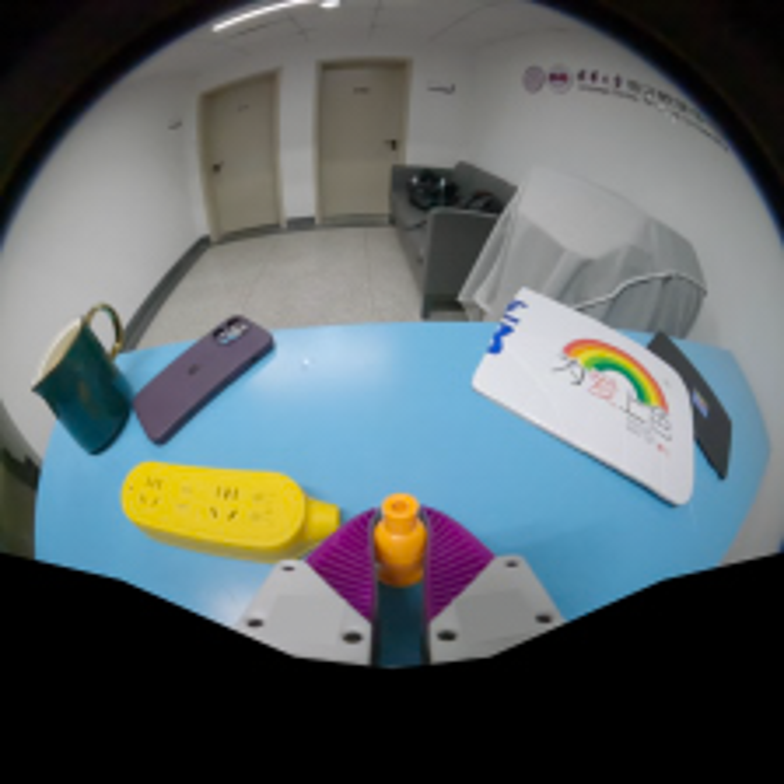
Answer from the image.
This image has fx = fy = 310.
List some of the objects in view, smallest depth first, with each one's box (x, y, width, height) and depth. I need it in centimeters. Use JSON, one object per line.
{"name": "yellow power strip", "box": [122, 462, 218, 102], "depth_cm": 15.7}
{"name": "purple smartphone", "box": [133, 315, 140, 129], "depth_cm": 28.6}
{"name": "white rainbow board", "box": [472, 290, 221, 214], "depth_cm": 28.7}
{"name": "gray sofa", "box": [388, 161, 126, 157], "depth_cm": 143.1}
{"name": "black bag", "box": [462, 192, 42, 22], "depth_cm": 169.9}
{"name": "black bag", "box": [406, 168, 52, 42], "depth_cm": 205.5}

